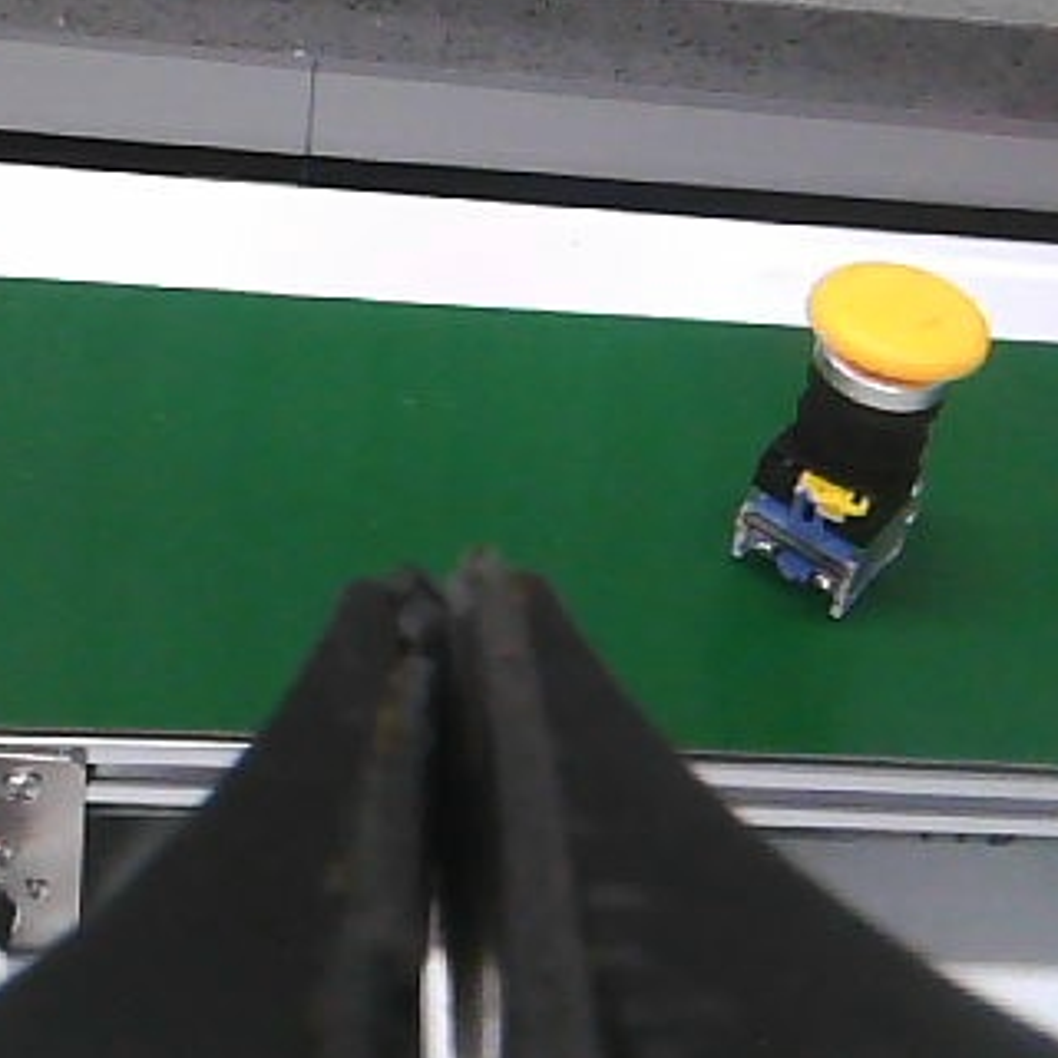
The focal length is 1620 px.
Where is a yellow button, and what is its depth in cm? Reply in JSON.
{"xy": [904, 325], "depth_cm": 34.1}
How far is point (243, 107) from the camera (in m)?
0.603
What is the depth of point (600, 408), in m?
0.423
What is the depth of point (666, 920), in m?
0.072
